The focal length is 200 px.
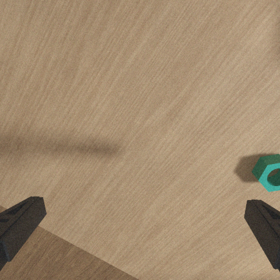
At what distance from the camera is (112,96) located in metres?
0.117

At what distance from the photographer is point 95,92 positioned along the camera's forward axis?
0.117 metres

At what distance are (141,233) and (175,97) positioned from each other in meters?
0.106

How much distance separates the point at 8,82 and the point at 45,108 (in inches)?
0.93

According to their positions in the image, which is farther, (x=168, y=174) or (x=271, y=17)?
(x=168, y=174)

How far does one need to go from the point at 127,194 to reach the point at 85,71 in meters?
0.085

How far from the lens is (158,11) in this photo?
0.099m

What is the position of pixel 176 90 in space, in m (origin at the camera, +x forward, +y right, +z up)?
(0.112, 0.020, 0.028)

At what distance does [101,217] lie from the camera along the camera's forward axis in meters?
0.153

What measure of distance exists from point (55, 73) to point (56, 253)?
1.246 metres

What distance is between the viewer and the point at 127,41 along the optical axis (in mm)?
105

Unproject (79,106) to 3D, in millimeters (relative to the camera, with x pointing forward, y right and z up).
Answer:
(121, -36, 20)

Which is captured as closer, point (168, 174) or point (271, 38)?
point (271, 38)

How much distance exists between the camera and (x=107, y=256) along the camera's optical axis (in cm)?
16.8

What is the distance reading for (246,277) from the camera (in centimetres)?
16.4

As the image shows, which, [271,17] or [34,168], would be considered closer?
[271,17]

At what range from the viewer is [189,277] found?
0.170 m
